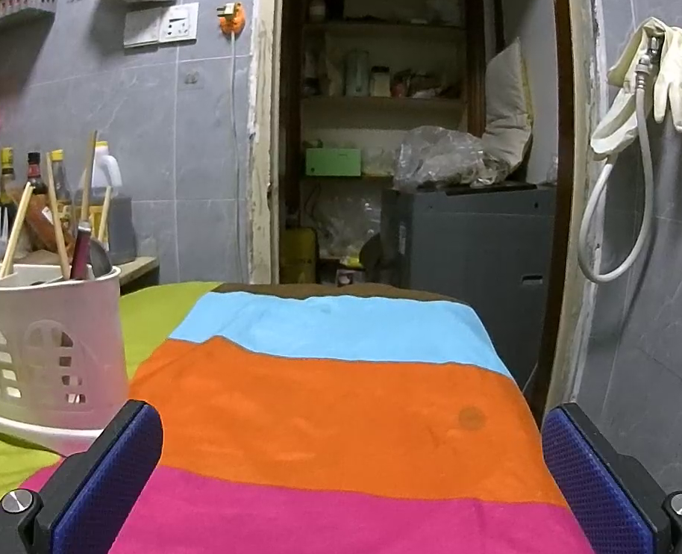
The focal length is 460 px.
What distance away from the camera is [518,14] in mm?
1547

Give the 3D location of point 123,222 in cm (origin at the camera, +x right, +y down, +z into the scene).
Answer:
(-43.8, -10.9, 84.7)

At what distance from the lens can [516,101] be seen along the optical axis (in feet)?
5.13

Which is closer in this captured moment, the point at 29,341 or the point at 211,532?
the point at 211,532

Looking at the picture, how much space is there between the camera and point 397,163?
4.528 feet

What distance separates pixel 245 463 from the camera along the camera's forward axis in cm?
28.5

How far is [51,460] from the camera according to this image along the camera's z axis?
258mm

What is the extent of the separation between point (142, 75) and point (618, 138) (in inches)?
38.46

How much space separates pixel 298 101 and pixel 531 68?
3.532 feet

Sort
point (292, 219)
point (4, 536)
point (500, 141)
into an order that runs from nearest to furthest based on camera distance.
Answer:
point (4, 536)
point (500, 141)
point (292, 219)

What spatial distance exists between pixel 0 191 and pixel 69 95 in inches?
10.63

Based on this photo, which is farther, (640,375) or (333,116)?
(333,116)

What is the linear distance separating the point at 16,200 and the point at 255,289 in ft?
1.66

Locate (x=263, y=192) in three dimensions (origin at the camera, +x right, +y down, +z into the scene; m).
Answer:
(-0.157, -0.172, 0.914)

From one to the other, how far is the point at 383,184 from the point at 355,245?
12.49 inches

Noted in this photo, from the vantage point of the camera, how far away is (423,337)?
487mm

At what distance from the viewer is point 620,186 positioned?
0.85 meters

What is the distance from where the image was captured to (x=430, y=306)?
58.0 centimetres

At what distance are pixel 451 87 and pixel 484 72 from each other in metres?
0.19

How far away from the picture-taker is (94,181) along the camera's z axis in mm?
827

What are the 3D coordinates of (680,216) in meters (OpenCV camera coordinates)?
(0.662, -0.115, 0.713)

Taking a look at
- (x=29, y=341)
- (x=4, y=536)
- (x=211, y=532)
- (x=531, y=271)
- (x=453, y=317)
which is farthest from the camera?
(x=531, y=271)
